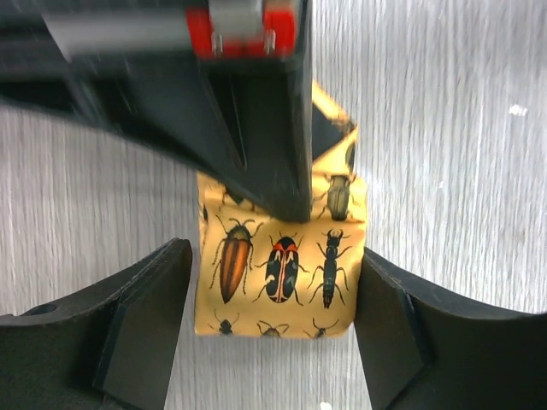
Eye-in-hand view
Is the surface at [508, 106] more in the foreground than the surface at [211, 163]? no
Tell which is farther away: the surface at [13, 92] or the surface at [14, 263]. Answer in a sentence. The surface at [14, 263] sits farther back.
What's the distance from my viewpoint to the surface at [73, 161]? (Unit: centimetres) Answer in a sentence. I'd estimate 17.3 cm.
